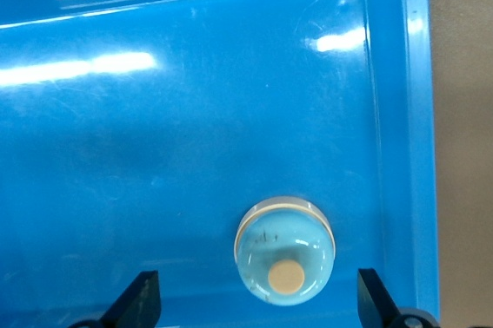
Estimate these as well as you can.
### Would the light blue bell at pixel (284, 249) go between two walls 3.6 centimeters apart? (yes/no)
no

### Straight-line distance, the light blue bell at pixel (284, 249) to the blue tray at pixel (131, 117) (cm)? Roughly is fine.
12 centimeters

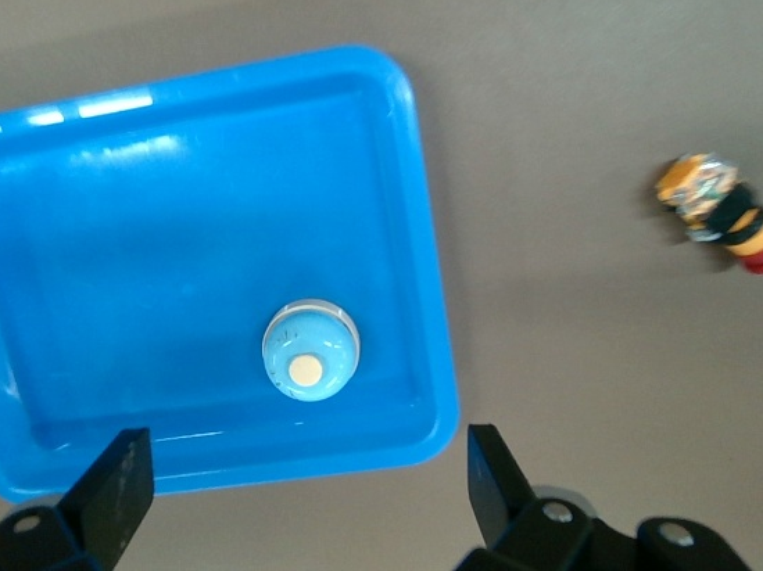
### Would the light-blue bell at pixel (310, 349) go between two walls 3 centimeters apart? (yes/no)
no

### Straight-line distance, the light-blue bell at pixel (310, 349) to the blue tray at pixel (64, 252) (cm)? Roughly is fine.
18 centimeters

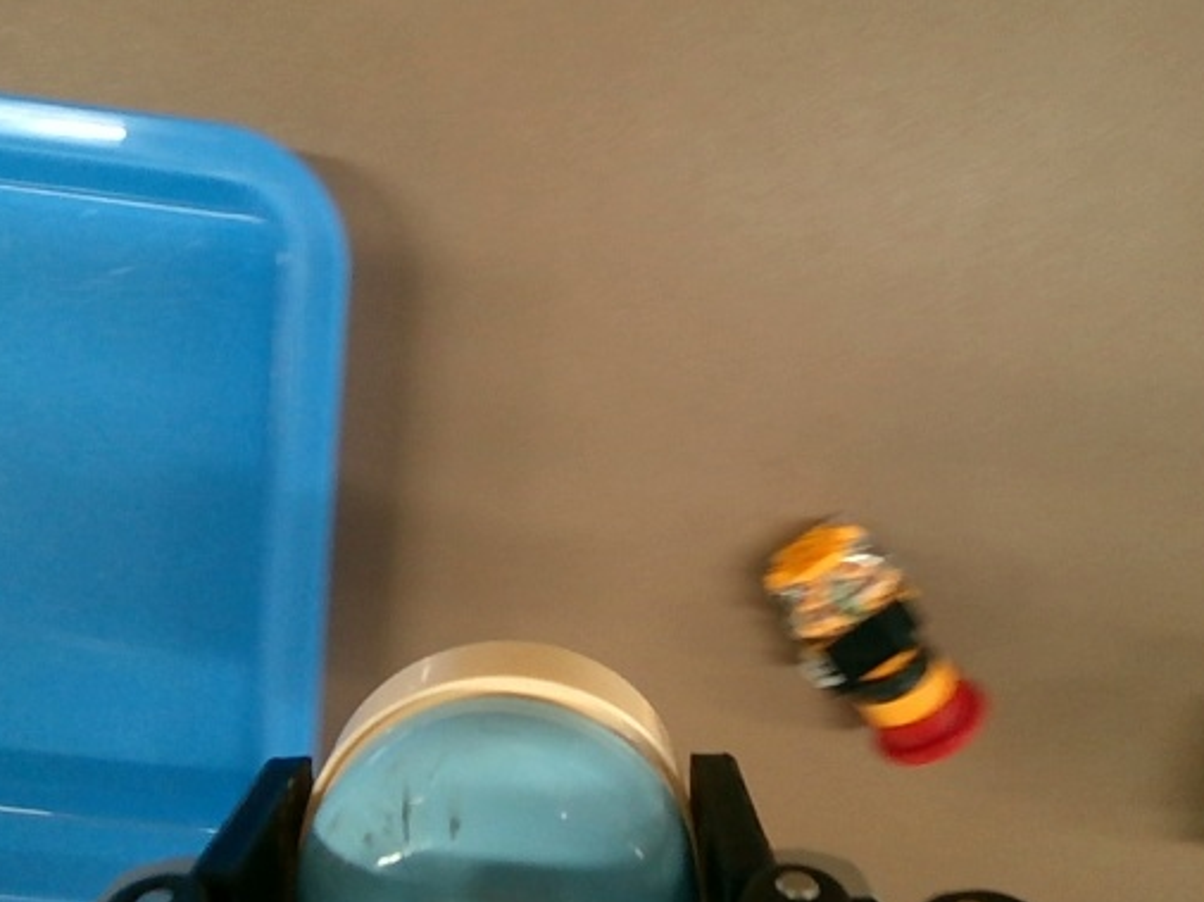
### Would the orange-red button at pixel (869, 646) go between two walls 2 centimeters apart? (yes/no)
no

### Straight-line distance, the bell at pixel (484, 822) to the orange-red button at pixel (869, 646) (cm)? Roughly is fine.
20 centimeters

